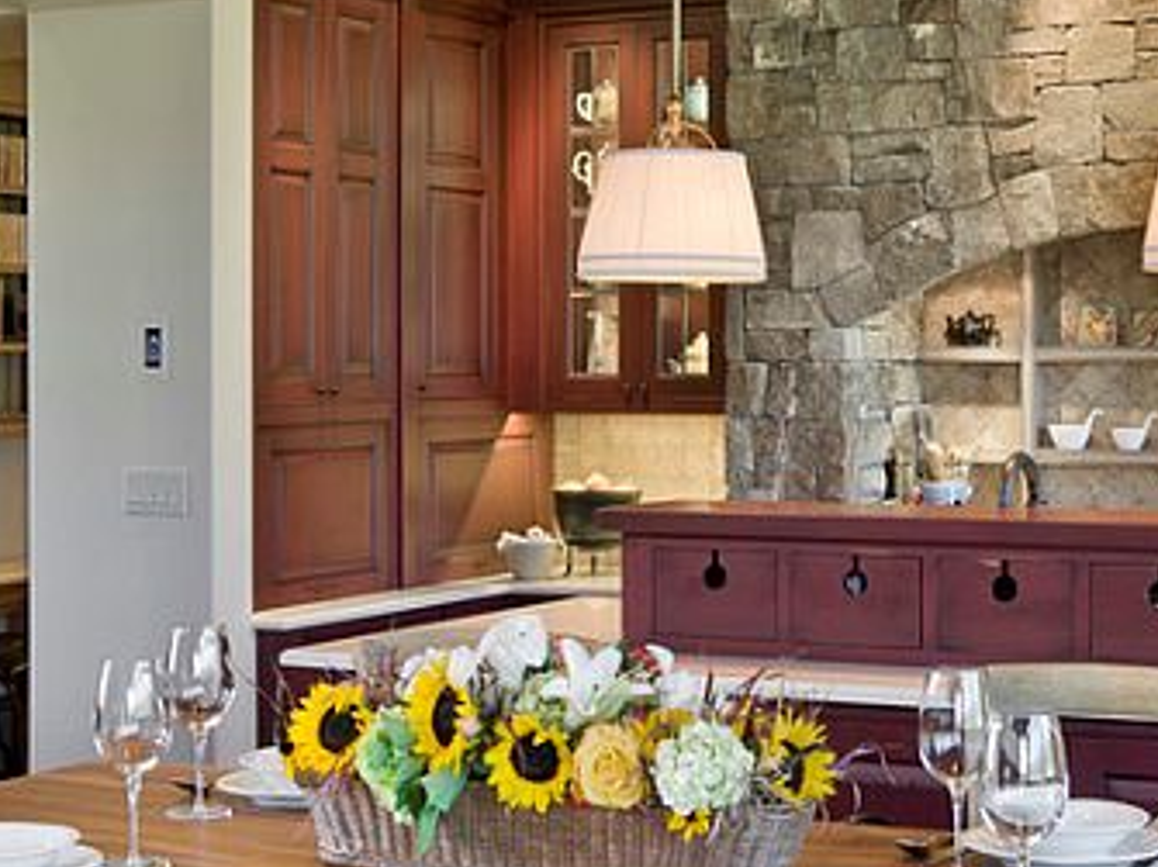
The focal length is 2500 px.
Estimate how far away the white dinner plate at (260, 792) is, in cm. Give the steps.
Endpoints: (211, 789), (306, 792)
Actual span ≈ 12.6 cm
Apparent span = √((306 − 211)² + (792 − 789)²) = 95 px
Depth = focal length × actual span ÷ apparent span = 2500 × 12.6 ÷ 95 = 331.6 cm
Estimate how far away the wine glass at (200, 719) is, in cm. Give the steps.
Endpoints: (195, 627), (211, 819)
Actual span ≈ 23.2 cm
Apparent span = √((211 − 195)² + (819 − 627)²) = 193 px
Depth = focal length × actual span ÷ apparent span = 2500 × 23.2 ÷ 193 = 300.5 cm
